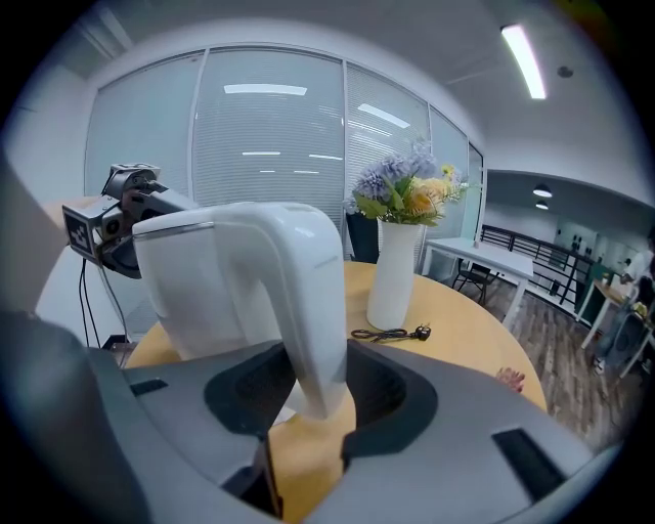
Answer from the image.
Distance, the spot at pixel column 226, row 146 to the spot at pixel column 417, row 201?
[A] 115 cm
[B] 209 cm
A
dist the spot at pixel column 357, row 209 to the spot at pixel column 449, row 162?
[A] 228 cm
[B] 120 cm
A
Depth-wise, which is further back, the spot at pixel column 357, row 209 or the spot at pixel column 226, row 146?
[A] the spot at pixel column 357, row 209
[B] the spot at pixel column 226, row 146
B
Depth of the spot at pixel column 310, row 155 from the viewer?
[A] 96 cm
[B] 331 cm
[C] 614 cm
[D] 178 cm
A
